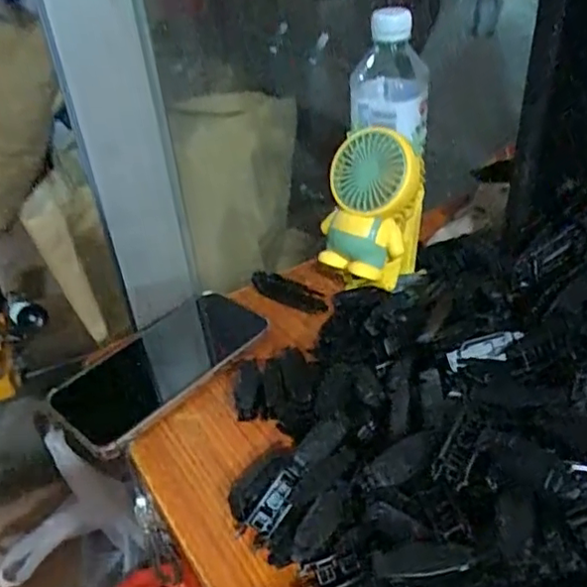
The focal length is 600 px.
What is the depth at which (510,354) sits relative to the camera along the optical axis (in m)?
0.35

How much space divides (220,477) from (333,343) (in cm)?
13.0

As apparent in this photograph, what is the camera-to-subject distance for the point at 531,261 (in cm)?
42.2

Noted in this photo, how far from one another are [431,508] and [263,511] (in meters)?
0.10

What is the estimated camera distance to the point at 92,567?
3.111 ft

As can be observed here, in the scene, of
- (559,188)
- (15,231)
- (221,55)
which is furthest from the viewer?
(15,231)

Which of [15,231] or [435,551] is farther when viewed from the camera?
[15,231]

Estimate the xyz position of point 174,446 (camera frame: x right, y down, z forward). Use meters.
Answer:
(-0.082, 0.105, 0.413)

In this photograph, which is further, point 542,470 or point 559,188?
point 559,188

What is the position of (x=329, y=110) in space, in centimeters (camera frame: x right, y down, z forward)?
(5.7, -28.9, 95.3)

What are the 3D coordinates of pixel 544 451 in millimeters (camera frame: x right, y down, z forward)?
(125, 79, 300)

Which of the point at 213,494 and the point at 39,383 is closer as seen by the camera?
the point at 213,494

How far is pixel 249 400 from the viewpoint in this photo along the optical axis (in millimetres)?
434

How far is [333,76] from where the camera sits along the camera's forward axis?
850 millimetres

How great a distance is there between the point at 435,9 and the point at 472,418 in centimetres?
94.3

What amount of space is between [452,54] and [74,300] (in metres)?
0.85

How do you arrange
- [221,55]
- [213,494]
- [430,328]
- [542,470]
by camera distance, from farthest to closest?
[221,55], [430,328], [213,494], [542,470]

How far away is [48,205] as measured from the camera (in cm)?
64.7

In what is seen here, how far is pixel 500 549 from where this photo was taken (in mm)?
290

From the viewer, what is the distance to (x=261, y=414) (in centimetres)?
42.3

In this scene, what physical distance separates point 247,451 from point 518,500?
6.98 inches

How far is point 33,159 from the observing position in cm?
175.9

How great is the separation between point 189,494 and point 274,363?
117 mm
